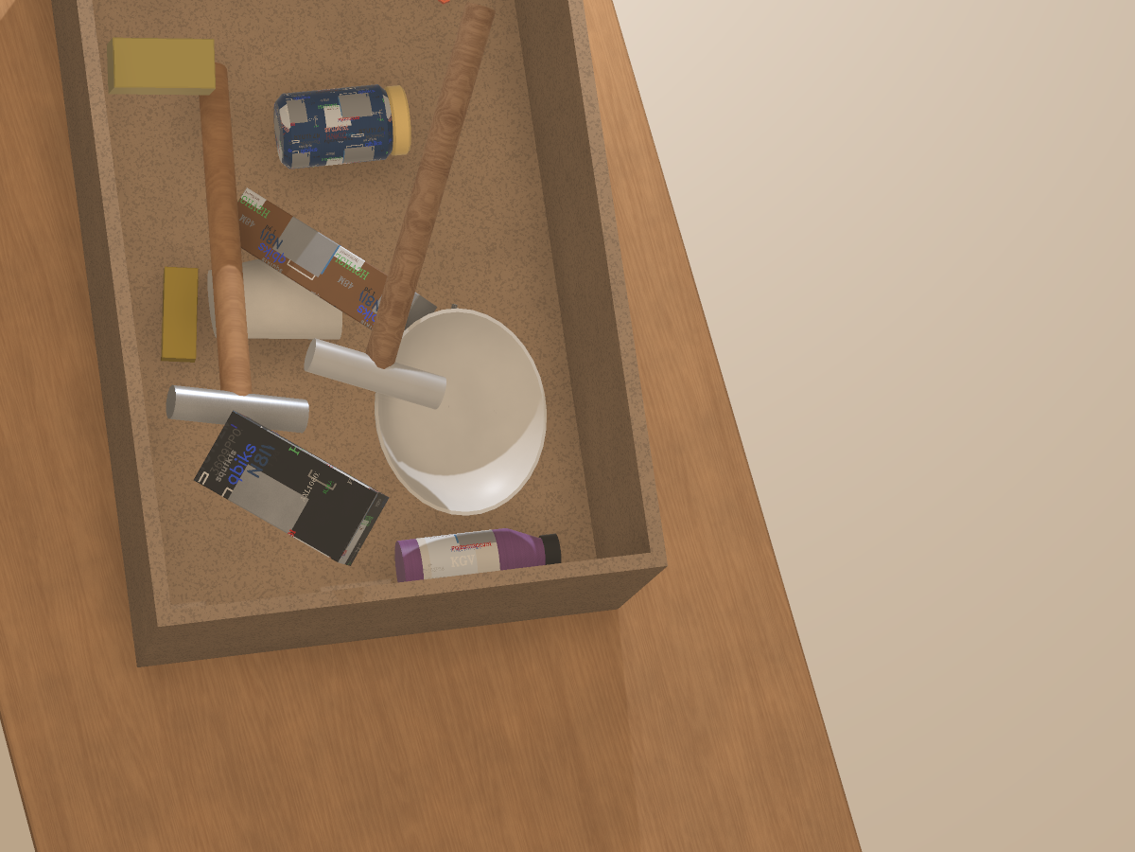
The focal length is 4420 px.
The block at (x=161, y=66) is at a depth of three hundred fifty-nine centimetres.
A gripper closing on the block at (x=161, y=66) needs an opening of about five centimetres.
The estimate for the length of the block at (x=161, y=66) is nine centimetres.
